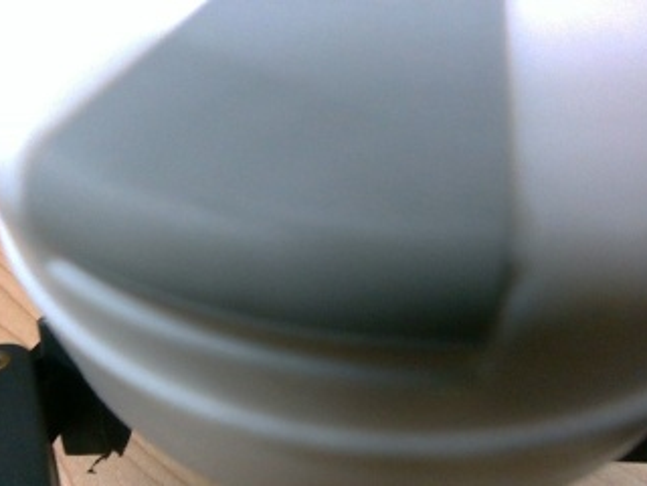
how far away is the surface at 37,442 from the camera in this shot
47 millimetres.
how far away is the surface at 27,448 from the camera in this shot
46 millimetres.
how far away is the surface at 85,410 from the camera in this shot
66 millimetres.
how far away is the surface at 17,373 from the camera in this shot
58 millimetres.
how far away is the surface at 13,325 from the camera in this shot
146 millimetres.
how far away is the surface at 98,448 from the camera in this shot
67 millimetres.
